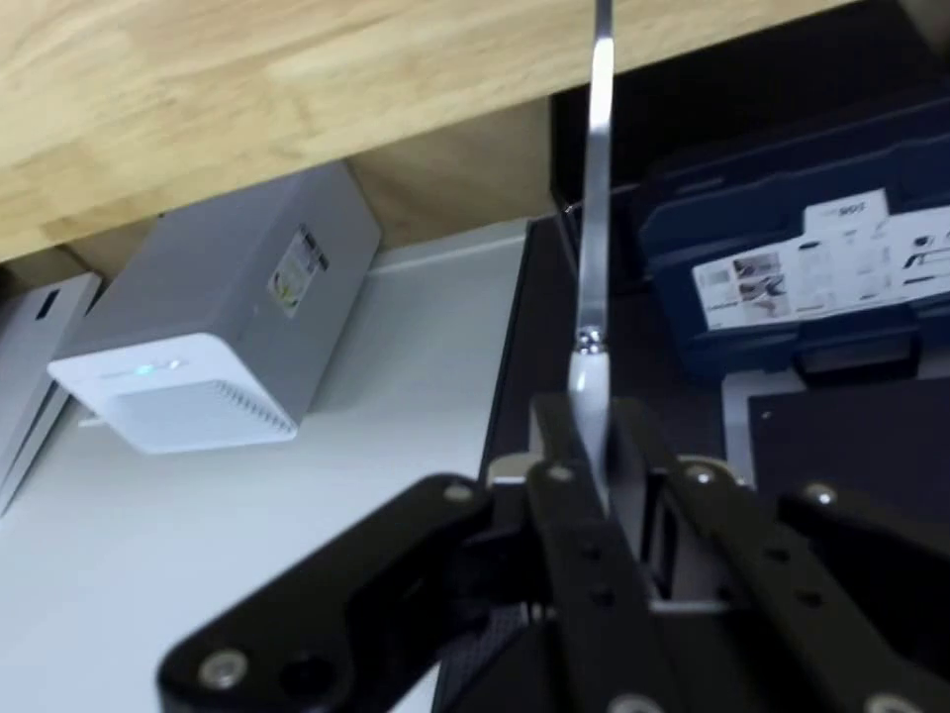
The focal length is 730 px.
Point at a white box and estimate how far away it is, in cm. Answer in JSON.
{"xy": [192, 359], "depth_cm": 102.7}
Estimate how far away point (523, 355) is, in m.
1.107
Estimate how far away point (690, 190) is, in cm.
70.7
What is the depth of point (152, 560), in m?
1.150
